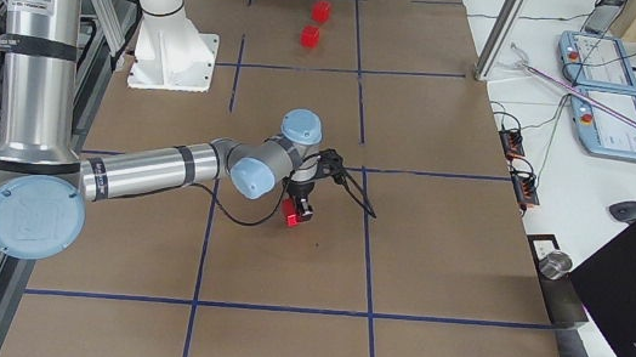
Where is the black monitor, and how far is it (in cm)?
(624, 289), 85.9 cm
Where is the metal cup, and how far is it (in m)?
(552, 266), 1.084 m
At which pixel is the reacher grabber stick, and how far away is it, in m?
(526, 63), 1.648 m
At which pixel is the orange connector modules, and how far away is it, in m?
(523, 182), 1.289 m
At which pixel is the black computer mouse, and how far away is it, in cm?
(628, 211), 125.9 cm
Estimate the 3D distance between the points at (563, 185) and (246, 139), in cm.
95.2
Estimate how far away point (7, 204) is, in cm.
54.7
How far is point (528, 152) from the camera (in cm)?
139.6
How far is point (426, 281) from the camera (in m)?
1.055
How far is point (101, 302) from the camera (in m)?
1.023
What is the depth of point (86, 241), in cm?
111.5
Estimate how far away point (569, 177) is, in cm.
135.1
